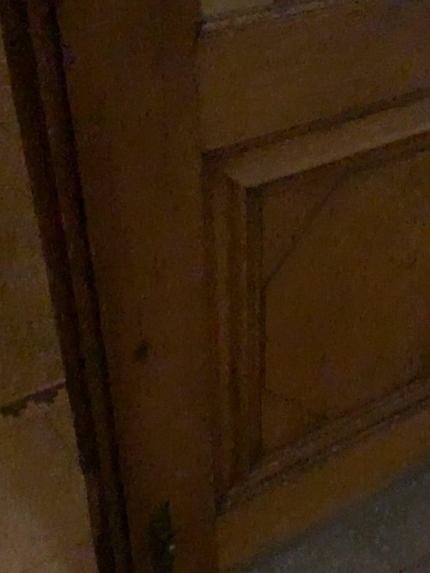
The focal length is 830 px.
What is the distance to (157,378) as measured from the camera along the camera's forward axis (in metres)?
1.22

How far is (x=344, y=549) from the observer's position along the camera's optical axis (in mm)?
1638

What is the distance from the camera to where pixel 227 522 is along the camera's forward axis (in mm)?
1507

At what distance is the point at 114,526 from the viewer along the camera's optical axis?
138 centimetres

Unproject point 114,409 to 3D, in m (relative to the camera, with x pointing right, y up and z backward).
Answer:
(-0.15, -0.18, -1.22)

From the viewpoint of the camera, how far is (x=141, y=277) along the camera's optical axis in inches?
43.7

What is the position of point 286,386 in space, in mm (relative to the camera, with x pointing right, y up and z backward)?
(122, -171, -1414)

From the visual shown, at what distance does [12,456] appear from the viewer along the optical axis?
190 cm

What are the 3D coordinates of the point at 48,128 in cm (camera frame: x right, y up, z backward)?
(-19, 18, -97)

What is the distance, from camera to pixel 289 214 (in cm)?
123

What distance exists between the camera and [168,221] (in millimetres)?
1095

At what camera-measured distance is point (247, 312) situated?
4.18 feet

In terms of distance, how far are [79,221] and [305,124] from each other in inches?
13.7
